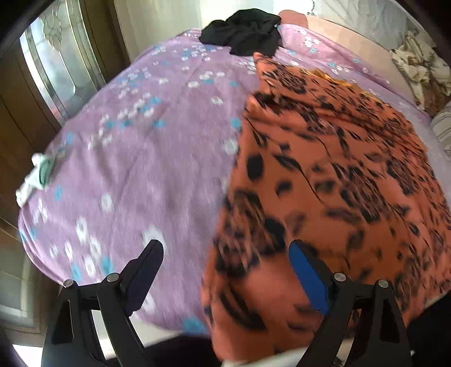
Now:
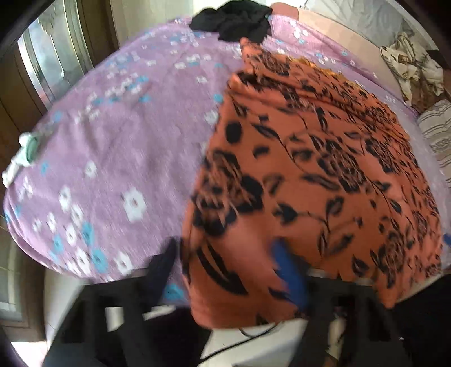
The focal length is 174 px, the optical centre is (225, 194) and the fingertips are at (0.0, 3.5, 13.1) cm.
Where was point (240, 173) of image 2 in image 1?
[262, 214]
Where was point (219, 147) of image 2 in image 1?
[240, 186]
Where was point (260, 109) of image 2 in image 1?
[280, 136]
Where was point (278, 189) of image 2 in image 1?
[300, 228]
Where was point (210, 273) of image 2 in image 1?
[232, 314]
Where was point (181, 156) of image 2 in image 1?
[200, 193]
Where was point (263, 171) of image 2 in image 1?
[286, 210]
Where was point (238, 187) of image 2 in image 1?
[261, 229]
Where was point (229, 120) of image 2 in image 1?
[250, 152]
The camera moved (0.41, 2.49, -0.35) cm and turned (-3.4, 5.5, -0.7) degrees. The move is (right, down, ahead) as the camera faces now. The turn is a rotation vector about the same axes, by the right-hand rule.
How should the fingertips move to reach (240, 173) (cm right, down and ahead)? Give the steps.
Same point in image 1: (262, 214)
Lens distortion: small
With the camera's turn undone = (262, 214) rotated by (3.4, -5.5, 0.7) degrees = (245, 204)
Shift in y = 204 - 173 = 31 px
Pixels from centre = 204 - 194 = 10 px
Depth = (focal length × move down - pixels from centre × move ahead) / shift = (174 × 2.49 - 10 × (-0.35)) / 31 = (433.26 - (-3.5)) / 31 = 436.76 / 31 = 14.1 cm
Right of the camera = (x - centre x) × depth / focal length = (240 - 225) × 14.1 / 174 = 1.2 cm
Down from the camera = (y - centre y) × depth / focal length = (173 - 194) × 14.1 / 174 = -1.7 cm
Offset = (right, down, depth) - fingertips = (1.2, -1.7, 14.1) - (0.0, 3.5, 13.1) = (1.2, -5.2, 1.0) cm
If I closed now, would that point be between the fingertips? no
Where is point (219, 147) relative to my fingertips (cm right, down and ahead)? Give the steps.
Same point in image 1: (240, 186)
Lens distortion: small
With the camera's turn undone = (240, 186) rotated by (3.4, -5.5, 0.7) degrees = (223, 176)
Shift in y = 176 - 147 = 29 px
Pixels from centre = 176 - 194 = -18 px
Depth = (focal length × move down - pixels from centre × move ahead) / shift = (174 × 2.49 - (-18) × (-0.35)) / 29 = (433.26 - 6.3) / 29 = 426.96 / 29 = 14.7 cm
Right of the camera = (x - centre x) × depth / focal length = (219 - 225) × 14.7 / 174 = -0.5 cm
Down from the camera = (y - centre y) × depth / focal length = (147 - 194) × 14.7 / 174 = -4.0 cm
Offset = (right, down, depth) - fingertips = (-0.5, -4.0, 14.7) - (0.0, 3.5, 13.1) = (-0.5, -7.5, 1.6) cm
If I closed now, would that point be between the fingertips? no
